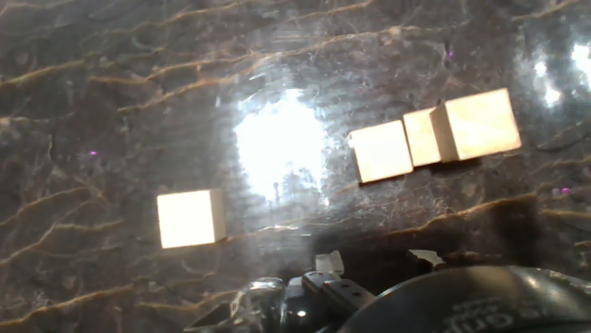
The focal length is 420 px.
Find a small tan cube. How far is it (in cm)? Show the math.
Pixel: (189, 209)
Edges: (188, 192), (194, 244)
Span in the image = √((194 − 188)² + (244 − 192)²) = 52 px
Physical span ≈ 2.9 cm
Depth = focal length × physical span / span in the image = 420 × 2.9 / 52 = 23.4 cm
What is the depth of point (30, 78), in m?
0.271
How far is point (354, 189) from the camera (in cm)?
26.4
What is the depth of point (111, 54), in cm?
27.1
